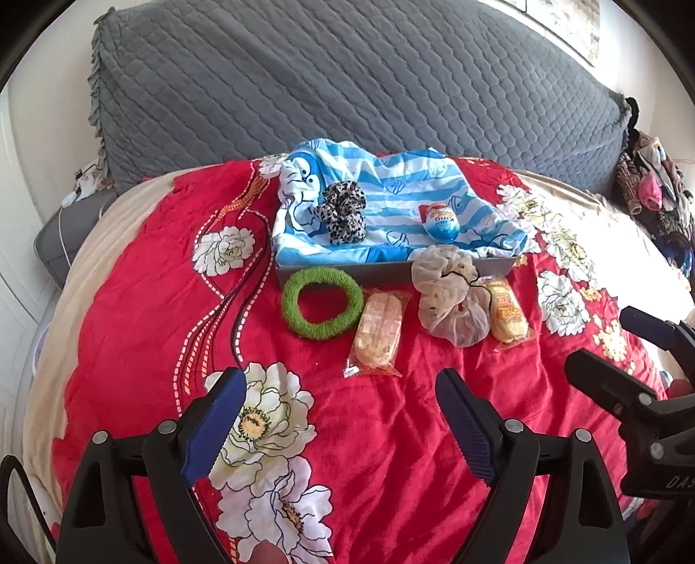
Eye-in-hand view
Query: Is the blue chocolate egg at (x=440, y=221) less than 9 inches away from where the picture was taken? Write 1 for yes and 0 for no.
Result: 0
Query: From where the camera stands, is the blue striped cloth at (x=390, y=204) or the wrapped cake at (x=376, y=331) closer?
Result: The wrapped cake.
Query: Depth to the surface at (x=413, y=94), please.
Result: Roughly 20.8 inches.
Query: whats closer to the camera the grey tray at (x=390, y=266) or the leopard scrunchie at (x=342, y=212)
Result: The grey tray.
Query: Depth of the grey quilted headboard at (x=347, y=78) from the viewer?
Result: Roughly 19.1 inches.
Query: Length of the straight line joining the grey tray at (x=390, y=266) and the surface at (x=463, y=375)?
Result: Roughly 5.4 inches.
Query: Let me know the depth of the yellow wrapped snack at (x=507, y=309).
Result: Roughly 10.0 inches.
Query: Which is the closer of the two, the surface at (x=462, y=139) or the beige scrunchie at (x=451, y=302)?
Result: The beige scrunchie at (x=451, y=302).
